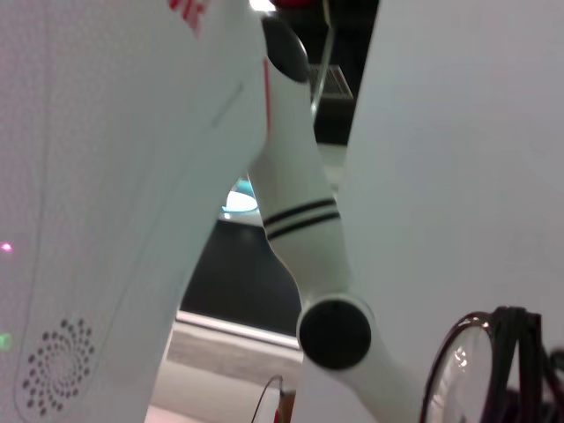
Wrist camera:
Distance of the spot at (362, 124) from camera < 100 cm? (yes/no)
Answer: Yes.
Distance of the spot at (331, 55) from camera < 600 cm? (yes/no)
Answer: Yes.
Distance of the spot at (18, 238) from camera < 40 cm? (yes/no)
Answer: Yes.
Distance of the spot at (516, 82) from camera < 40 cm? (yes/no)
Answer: No.
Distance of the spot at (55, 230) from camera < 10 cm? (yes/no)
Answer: No.
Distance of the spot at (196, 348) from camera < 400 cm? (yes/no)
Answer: Yes.
